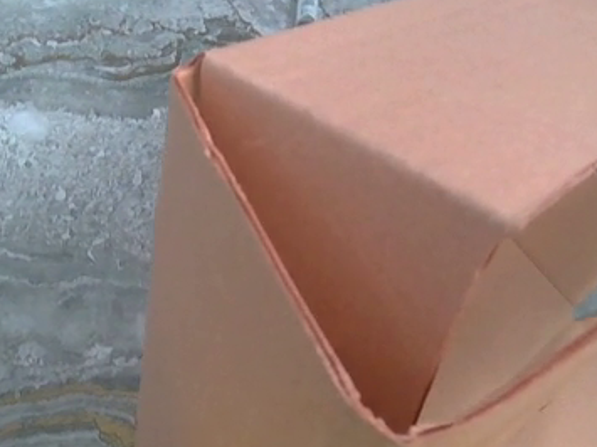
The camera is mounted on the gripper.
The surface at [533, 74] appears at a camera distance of 7.2cm.
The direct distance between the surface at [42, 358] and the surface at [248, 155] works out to 10.3cm.
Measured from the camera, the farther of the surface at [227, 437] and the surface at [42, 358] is the surface at [42, 358].
